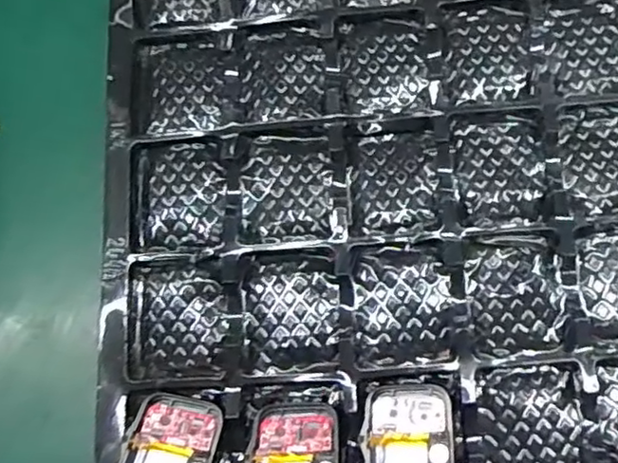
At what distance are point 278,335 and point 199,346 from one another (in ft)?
0.115

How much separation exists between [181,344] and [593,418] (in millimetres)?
179

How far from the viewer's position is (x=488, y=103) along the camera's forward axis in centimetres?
29.1

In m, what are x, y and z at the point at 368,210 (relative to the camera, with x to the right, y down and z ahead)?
(0.028, -0.010, 0.290)

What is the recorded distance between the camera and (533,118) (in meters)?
0.287

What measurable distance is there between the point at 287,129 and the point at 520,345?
0.146 metres

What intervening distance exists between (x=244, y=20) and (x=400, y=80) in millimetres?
84

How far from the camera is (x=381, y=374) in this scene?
0.895 feet

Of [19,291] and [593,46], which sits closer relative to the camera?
[593,46]

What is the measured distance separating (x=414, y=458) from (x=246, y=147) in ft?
0.515

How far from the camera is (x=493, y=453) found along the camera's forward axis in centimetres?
25.8

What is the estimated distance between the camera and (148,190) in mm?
312

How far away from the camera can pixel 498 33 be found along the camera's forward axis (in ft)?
0.977

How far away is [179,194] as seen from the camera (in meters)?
0.308

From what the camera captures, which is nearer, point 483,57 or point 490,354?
point 490,354

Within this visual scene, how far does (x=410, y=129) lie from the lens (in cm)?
29.8

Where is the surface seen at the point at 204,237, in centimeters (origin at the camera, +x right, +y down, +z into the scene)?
(-4.6, 0.3, 30.2)

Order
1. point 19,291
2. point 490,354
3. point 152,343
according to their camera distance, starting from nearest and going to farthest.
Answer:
point 490,354 < point 152,343 < point 19,291

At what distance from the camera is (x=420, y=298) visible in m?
0.277

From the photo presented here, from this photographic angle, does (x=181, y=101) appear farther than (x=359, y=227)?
Yes

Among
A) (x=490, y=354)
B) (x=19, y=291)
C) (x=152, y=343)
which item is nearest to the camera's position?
(x=490, y=354)

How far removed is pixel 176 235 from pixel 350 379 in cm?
10.4

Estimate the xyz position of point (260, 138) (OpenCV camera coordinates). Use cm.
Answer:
(-2.1, -4.4, 30.7)
